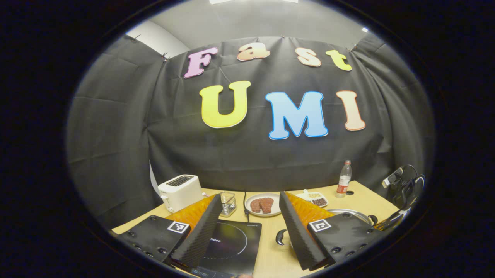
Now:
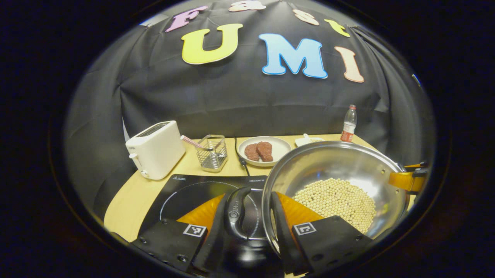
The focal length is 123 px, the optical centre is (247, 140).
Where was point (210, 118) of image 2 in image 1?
[225, 174]
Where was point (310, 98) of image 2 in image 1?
[311, 157]
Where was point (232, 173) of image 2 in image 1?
[237, 219]
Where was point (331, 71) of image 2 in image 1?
[332, 125]
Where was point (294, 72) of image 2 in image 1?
[297, 134]
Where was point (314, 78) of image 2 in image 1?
[315, 138]
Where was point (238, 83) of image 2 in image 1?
[249, 148]
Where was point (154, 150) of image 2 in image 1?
[180, 197]
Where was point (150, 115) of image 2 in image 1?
[175, 163]
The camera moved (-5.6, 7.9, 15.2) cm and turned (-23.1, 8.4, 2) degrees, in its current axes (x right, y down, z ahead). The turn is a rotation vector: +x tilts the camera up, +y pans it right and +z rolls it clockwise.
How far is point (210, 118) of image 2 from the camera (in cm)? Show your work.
Match in image 1: (225, 174)
Lens distortion: too large to triangulate
Depth ~ 63.4 cm
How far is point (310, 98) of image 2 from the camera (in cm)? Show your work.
Match in image 1: (311, 157)
Lens distortion: too large to triangulate
Depth ~ 57.9 cm
